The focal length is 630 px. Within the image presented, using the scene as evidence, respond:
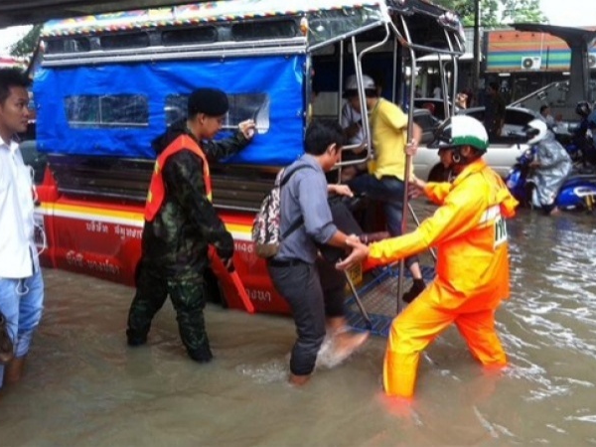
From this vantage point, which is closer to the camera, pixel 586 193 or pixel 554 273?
pixel 554 273

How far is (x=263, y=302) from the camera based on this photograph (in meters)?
5.02

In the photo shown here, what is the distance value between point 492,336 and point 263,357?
1.57 m

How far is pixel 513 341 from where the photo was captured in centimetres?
483

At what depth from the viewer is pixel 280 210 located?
12.6 ft

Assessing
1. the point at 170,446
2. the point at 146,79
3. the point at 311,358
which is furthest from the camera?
the point at 146,79

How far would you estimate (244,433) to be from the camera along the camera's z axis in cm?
348

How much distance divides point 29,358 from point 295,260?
2.11m

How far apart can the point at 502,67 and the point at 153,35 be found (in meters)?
20.5

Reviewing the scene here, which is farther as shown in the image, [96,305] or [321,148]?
[96,305]

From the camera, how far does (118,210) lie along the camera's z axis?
5.53 meters

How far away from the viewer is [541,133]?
32.0 feet

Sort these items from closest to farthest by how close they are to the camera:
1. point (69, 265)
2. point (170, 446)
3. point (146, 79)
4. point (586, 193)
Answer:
point (170, 446) → point (146, 79) → point (69, 265) → point (586, 193)

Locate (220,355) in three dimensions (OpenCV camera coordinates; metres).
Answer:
(-0.56, 0.94, 4.50)

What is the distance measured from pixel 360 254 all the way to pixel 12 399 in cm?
226

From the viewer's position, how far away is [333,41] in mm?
4415

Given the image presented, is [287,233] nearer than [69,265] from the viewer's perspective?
Yes

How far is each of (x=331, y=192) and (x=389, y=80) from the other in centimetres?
218

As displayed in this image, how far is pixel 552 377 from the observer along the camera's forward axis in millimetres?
4203

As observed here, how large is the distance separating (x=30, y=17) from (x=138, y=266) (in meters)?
2.29

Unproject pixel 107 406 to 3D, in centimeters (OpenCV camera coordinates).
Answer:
(-113, 109, 374)

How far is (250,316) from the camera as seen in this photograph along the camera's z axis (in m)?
5.19

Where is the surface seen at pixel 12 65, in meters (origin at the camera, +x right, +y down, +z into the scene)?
(-1.45, -0.80, 3.18)
